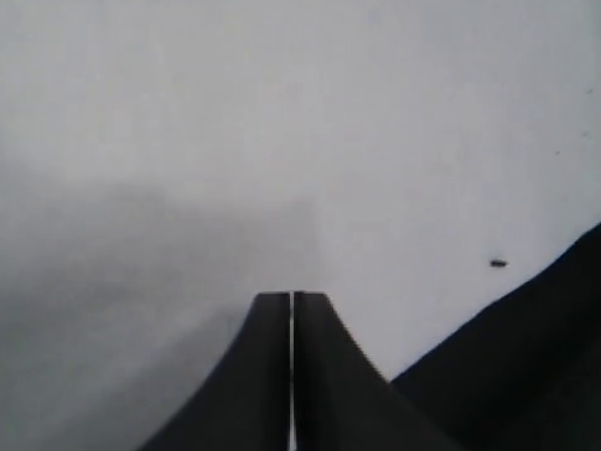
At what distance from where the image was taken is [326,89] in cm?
14.8

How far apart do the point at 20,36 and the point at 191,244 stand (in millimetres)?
49

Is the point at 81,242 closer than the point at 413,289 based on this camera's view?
Yes

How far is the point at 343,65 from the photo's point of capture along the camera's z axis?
0.501ft

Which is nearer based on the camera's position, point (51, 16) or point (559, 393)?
point (51, 16)

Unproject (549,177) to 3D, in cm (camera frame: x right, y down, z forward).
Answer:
(9.2, -1.8, 23.0)

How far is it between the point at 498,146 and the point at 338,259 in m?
0.09

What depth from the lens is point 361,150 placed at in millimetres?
157

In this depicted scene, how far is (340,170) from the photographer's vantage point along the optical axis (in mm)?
152

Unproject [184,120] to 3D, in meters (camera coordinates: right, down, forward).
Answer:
(-0.023, -0.021, 0.120)

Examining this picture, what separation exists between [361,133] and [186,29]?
0.182 ft

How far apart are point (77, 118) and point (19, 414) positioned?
0.05 meters

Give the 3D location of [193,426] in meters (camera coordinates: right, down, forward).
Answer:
(-0.013, 0.024, 0.075)

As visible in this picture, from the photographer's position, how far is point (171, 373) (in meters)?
0.12

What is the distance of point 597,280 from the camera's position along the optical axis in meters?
0.26

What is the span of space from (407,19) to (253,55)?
6.0 cm

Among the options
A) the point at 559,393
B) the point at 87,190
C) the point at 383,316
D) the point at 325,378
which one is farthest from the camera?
the point at 559,393

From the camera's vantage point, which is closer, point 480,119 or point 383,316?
point 383,316

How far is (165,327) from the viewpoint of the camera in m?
0.12

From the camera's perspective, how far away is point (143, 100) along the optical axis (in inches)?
4.49

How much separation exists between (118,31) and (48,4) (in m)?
0.01

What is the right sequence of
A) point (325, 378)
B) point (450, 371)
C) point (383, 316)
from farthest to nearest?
point (450, 371) → point (383, 316) → point (325, 378)

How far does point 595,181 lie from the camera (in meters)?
0.26
